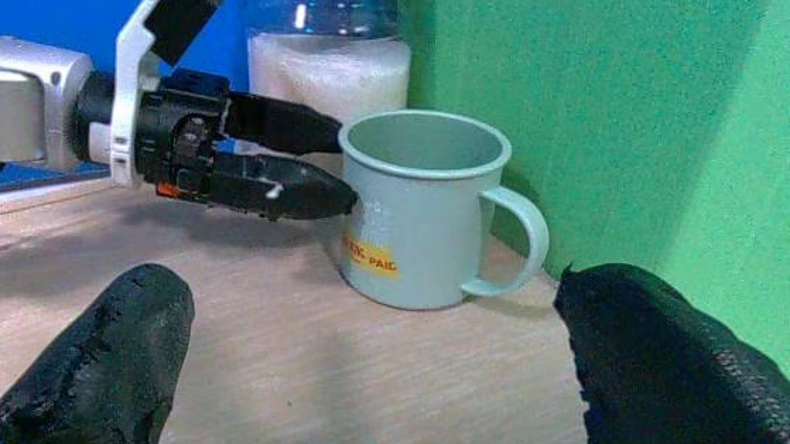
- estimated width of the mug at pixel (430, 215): 8.6 centimetres
